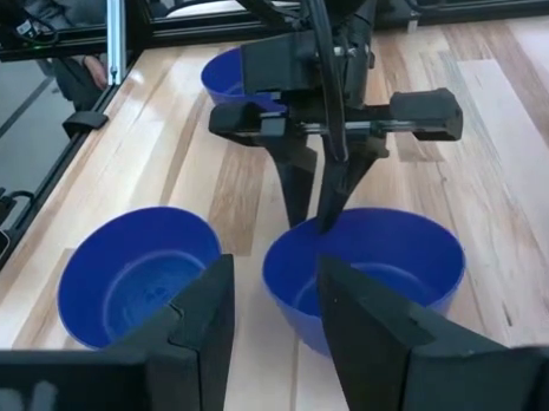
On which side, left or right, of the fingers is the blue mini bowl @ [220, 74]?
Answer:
Left.
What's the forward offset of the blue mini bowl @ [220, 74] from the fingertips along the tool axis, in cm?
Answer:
40.7 cm.
